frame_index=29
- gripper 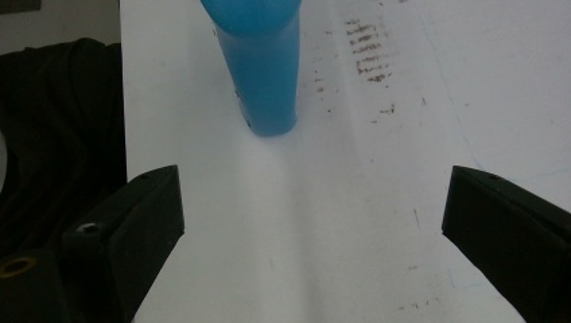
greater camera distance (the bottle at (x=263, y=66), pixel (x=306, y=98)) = pixel (x=306, y=98)
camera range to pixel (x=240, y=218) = 244 mm
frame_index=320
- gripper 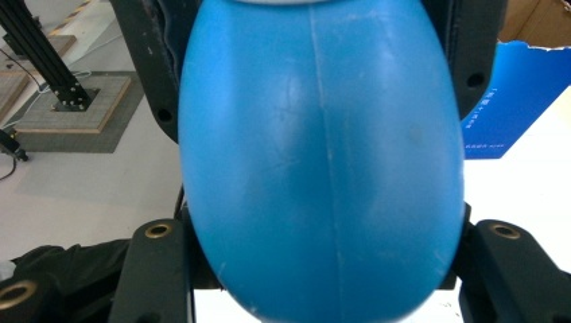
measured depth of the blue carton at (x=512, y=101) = 295 mm
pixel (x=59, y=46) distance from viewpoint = 1808 mm
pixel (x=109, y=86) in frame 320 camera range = 1545 mm
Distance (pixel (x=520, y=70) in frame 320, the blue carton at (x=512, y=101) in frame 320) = 41 mm
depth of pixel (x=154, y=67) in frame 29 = 282 mm
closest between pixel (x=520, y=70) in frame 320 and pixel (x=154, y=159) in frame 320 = pixel (x=520, y=70) in frame 320
